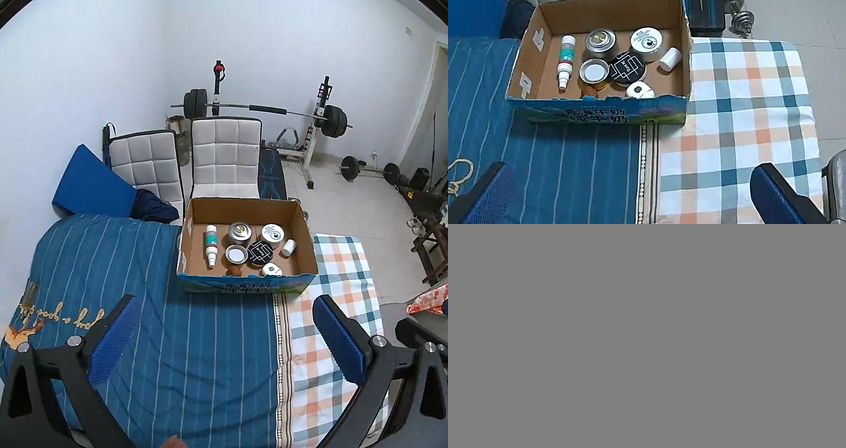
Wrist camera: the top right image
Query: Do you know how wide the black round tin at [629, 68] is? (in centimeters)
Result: About 8.1 centimeters.
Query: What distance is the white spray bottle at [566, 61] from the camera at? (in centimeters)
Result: It's roughly 61.4 centimeters from the lens.
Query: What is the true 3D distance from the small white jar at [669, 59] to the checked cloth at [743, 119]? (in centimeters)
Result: Around 19.4 centimeters, point to point.
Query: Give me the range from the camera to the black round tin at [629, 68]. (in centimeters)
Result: It's about 58.2 centimeters away.
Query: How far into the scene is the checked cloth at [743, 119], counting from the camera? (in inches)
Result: 20.6 inches from the camera.
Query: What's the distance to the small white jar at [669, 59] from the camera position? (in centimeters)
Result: The camera is 57.8 centimeters from the small white jar at [669, 59].
